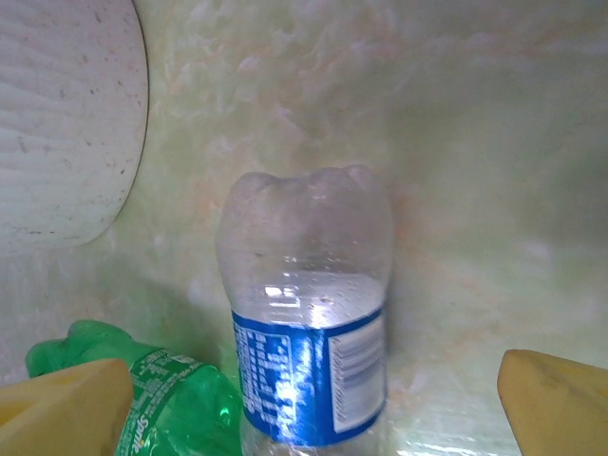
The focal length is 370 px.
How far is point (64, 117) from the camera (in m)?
0.192
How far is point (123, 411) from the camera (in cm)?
9.2
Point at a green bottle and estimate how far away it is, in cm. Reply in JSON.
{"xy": [186, 408], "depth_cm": 17.6}
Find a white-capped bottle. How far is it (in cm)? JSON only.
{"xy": [305, 246], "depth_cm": 11.2}
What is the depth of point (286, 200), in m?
0.114
